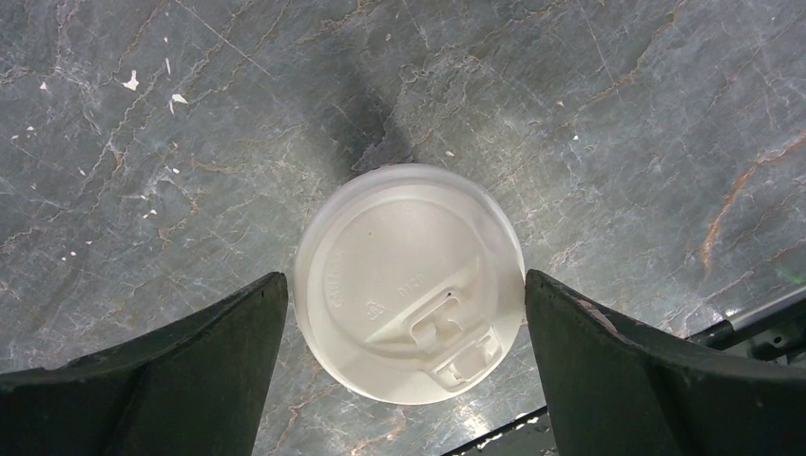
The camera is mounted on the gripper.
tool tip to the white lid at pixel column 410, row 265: 0.9 cm
